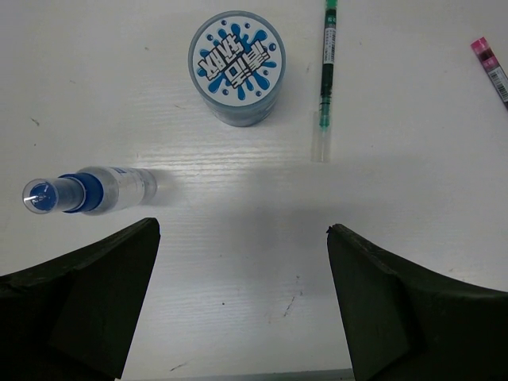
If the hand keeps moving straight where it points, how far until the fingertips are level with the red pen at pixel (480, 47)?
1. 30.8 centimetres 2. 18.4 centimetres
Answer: 2.
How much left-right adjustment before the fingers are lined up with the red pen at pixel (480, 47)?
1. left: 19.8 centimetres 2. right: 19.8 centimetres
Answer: 2.
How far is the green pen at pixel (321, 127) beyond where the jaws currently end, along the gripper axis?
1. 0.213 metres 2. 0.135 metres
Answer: 2.
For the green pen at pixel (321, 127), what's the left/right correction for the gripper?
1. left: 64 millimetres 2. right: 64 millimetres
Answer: 2.
